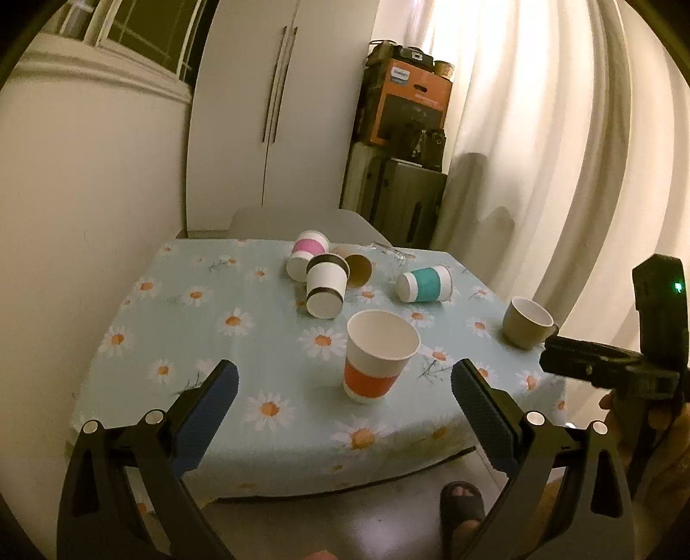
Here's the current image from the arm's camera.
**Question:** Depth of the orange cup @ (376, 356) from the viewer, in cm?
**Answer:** Looks like 23.1 cm.

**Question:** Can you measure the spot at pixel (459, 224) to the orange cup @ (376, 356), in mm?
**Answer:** 1137 mm

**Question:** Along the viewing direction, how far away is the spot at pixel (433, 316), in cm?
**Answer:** That's 46.2 cm.

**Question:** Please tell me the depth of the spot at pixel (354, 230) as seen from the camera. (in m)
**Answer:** The spot at pixel (354, 230) sits about 0.920 m away.

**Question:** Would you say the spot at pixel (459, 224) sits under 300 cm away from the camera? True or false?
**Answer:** true

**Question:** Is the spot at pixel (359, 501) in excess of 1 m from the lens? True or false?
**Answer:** false

